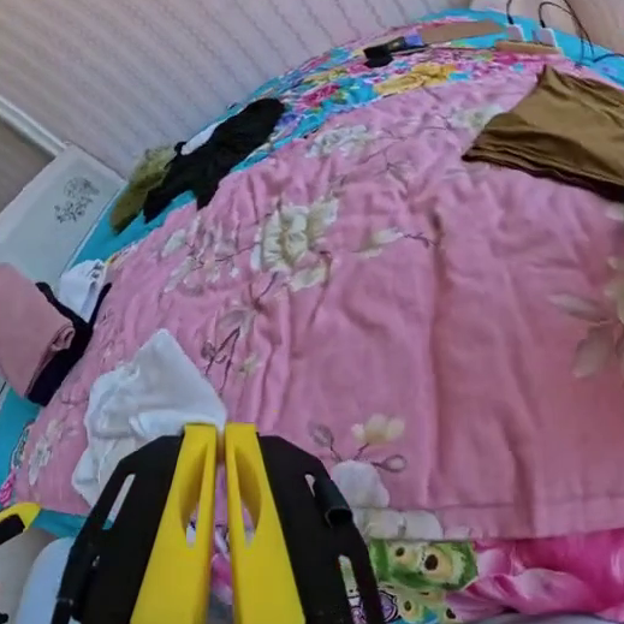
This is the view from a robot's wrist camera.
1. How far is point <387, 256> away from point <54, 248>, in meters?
Roughly 1.936 m.
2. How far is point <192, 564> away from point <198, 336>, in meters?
Roughly 0.532 m.
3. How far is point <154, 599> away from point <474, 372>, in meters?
Roughly 0.310 m.
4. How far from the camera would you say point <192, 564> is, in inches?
Roughly 2.1 in.
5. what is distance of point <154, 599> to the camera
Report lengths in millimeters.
Roughly 42 mm.
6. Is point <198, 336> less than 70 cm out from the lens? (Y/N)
Y.
